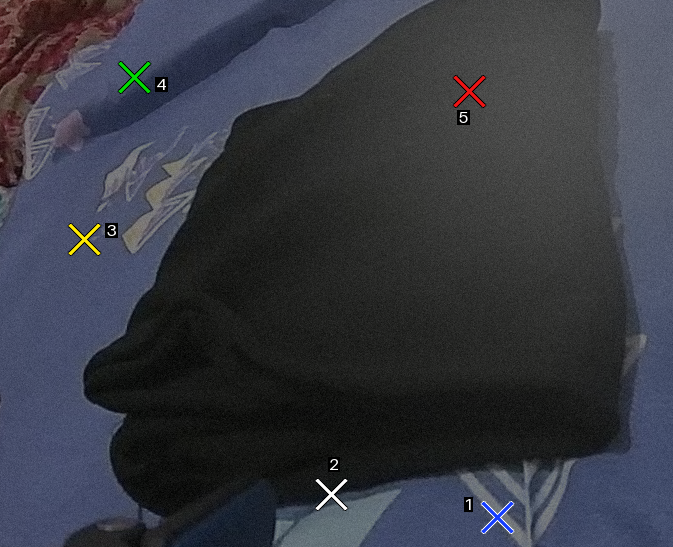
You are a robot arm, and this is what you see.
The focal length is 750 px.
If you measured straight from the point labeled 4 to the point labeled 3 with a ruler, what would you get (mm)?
255 millimetres.

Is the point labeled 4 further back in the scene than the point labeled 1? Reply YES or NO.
YES.

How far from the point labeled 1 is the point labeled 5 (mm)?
152 millimetres.

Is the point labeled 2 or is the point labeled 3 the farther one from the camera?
The point labeled 3.

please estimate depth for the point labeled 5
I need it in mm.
275 millimetres.

